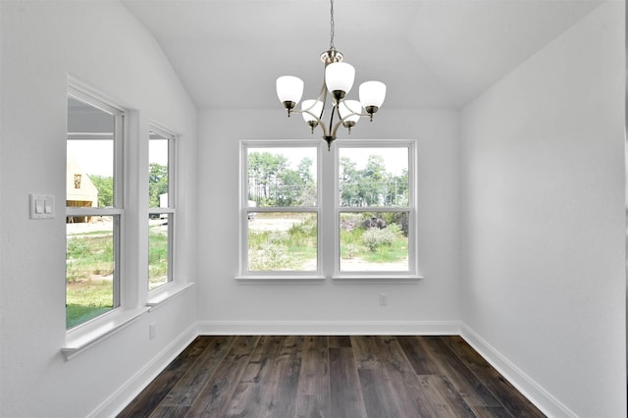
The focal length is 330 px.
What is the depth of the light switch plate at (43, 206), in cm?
156.3
